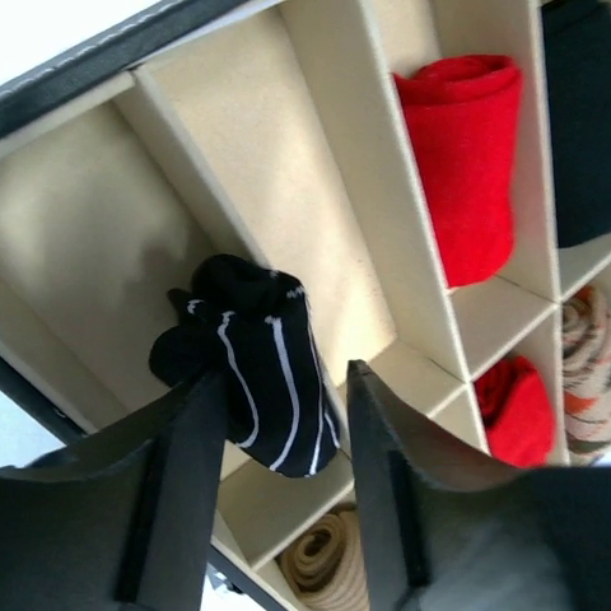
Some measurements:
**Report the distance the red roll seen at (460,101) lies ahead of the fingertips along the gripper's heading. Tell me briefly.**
7 centimetres more.

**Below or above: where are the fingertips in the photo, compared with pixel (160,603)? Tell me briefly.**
In the photo, the fingertips are above pixel (160,603).

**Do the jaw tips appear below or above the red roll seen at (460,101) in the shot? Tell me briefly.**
The jaw tips appear below the red roll seen at (460,101) in the shot.

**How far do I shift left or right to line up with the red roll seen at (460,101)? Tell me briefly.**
Just about 5 centimetres to the right.

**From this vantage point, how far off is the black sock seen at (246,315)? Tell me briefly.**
About 13 centimetres from the camera.

